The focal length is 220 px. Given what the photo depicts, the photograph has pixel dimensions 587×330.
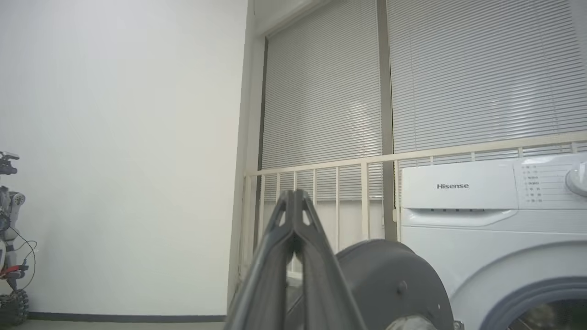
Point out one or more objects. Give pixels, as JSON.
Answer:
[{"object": "machine", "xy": [495, 229]}, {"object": "cream railing", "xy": [315, 186]}]

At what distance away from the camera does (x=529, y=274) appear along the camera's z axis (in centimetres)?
37.9
